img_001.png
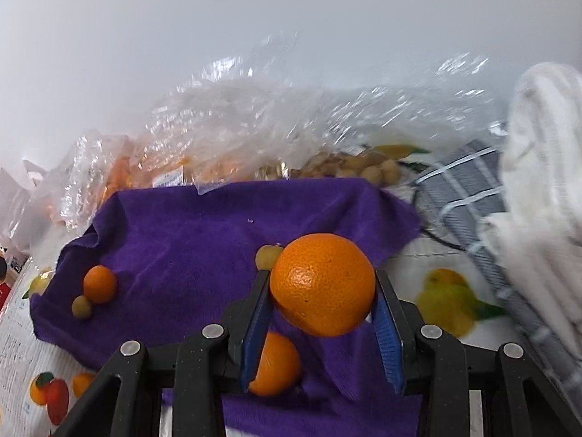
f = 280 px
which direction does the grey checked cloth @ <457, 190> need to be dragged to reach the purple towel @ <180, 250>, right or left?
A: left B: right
A
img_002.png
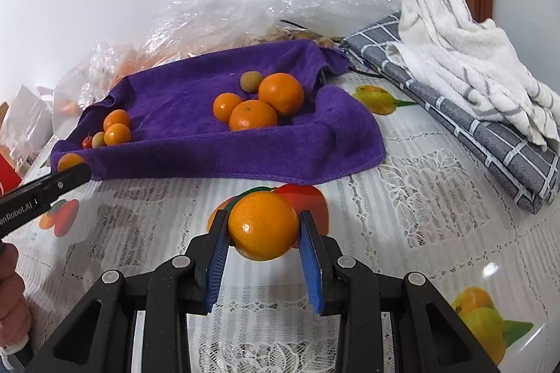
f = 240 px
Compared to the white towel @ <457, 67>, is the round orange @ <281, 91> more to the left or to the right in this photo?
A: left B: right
A
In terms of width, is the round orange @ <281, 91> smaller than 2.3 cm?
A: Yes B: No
B
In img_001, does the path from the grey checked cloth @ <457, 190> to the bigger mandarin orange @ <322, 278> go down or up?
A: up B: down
B
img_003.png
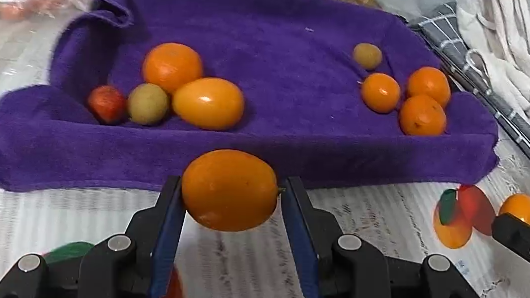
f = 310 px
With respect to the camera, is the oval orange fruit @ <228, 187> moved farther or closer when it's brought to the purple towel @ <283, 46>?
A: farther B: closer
A
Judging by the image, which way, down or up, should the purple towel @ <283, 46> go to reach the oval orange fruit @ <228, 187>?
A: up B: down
B
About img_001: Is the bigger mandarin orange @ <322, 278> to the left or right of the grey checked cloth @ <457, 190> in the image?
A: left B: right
A
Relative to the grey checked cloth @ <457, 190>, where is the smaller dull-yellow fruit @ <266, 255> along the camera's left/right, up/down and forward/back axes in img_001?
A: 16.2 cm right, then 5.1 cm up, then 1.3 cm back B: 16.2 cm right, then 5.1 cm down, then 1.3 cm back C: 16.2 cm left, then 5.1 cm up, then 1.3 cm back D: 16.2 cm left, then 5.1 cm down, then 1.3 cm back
D
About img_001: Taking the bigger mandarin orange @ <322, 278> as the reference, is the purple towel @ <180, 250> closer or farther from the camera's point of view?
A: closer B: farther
B
